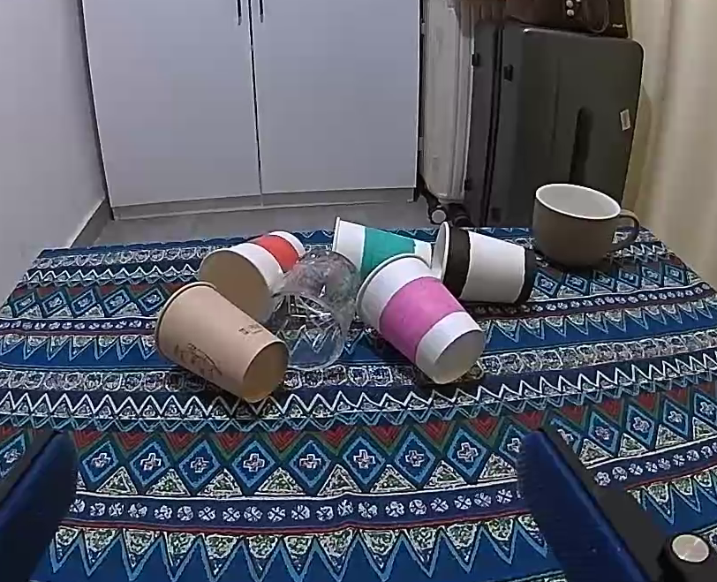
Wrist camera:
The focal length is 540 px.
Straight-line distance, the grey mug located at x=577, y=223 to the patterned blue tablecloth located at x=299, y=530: 417 mm.
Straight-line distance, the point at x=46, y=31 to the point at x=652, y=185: 1607 mm.
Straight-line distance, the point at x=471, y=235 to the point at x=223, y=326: 245 mm.
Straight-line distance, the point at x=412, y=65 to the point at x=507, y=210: 583 mm.
